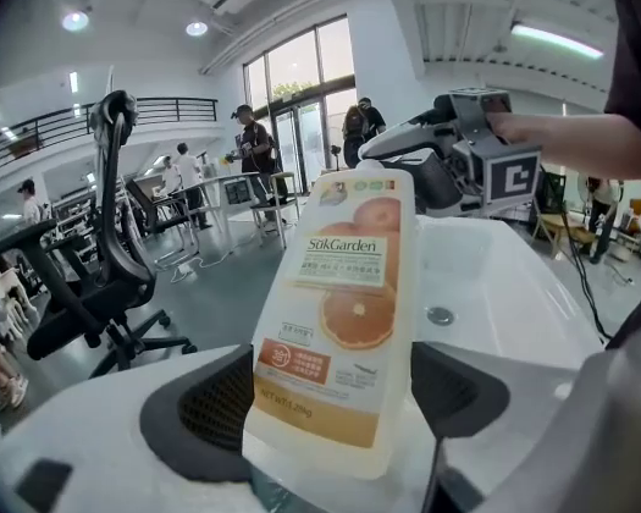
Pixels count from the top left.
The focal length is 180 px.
Distance of the spot at pixel x=313, y=112 from the lens?
[A] 4.7 feet
[B] 12.6 feet
[C] 7.7 feet
-> B
For this image, determine the depth of the spot at pixel x=297, y=121.
[A] 13.4 feet
[B] 7.3 feet
[C] 4.0 feet
[D] 2.2 feet
-> A
what is the distance from camera to the spot at pixel x=213, y=181 minus the distance to the spot at pixel x=468, y=254
[A] 4.0 feet
[B] 7.0 feet
-> A
Please tell me the depth of the spot at pixel x=242, y=308 as seen from the camera.
[A] 6.9 feet
[B] 3.5 feet
-> B
Calculate the distance from the spot at pixel x=468, y=254 to the spot at pixel x=213, y=181.
[A] 0.7 feet
[B] 3.2 feet
[C] 1.5 feet
[D] 6.7 feet
-> D
Which is farther out, the spot at pixel x=359, y=136 or the spot at pixel x=495, y=253?
[A] the spot at pixel x=359, y=136
[B] the spot at pixel x=495, y=253
-> A
